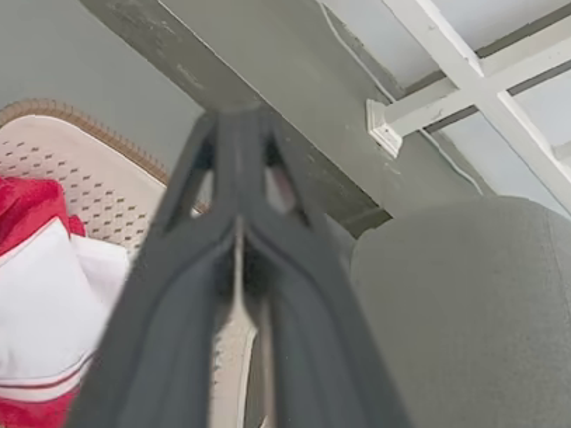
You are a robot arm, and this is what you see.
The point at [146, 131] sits 760 mm from the camera.
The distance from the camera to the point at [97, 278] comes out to 580 mm.
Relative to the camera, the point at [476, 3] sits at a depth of 1147 mm.
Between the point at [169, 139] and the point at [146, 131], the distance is 32 mm.
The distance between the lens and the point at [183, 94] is 834 mm.
